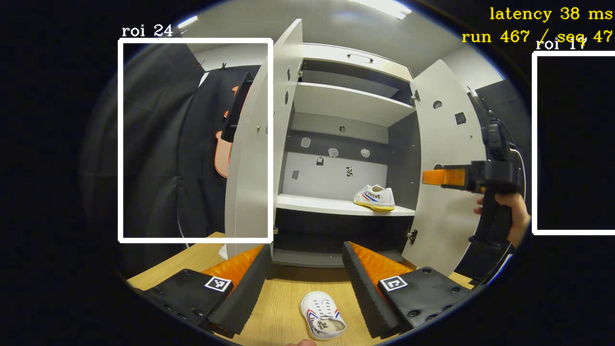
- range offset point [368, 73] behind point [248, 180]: 28.8 cm
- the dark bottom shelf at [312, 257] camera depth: 42.8 cm
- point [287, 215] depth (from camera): 66.6 cm
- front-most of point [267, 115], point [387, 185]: point [267, 115]
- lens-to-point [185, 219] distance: 67.9 cm
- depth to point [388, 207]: 37.9 cm
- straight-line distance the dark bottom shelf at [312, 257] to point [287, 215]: 27.6 cm
